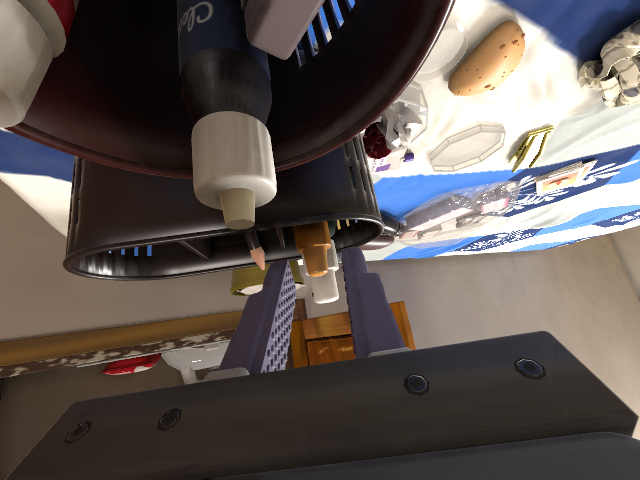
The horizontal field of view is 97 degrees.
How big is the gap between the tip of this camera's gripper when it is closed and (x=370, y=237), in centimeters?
6.0

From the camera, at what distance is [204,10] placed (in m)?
0.075

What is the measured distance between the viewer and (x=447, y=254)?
1.077 meters

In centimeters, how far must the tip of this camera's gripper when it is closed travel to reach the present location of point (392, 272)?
92.3

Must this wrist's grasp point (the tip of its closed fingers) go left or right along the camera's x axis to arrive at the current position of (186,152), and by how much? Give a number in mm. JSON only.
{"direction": "left", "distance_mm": 46}

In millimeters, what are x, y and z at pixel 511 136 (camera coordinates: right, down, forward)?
(219, -118, 323)

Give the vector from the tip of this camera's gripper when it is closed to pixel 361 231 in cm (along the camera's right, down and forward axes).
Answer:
(3.1, -2.2, 5.3)

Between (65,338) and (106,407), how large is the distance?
72.4 centimetres

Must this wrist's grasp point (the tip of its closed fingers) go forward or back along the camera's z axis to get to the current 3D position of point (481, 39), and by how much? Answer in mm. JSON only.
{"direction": "forward", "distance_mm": 40}

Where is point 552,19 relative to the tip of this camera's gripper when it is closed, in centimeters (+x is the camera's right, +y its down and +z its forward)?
(15.6, -16.3, 3.6)

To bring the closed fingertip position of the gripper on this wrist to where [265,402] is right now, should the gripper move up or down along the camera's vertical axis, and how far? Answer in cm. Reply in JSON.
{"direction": "down", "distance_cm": 1.7}

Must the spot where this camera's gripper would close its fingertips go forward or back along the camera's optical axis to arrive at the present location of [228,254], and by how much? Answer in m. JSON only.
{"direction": "forward", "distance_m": 0.062}

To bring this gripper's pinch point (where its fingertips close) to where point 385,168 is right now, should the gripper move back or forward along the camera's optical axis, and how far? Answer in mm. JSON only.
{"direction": "forward", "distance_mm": 173}

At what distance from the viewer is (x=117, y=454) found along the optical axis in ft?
0.175

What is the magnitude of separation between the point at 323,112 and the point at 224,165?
48 millimetres

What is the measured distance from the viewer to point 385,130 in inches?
8.79

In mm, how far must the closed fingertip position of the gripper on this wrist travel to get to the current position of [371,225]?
62

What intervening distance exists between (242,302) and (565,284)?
5.670 feet

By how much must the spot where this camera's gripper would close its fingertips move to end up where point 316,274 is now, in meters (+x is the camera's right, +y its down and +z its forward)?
(-0.001, 0.003, 0.001)

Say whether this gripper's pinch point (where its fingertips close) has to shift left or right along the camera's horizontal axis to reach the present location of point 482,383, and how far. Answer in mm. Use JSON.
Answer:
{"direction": "right", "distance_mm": 31}
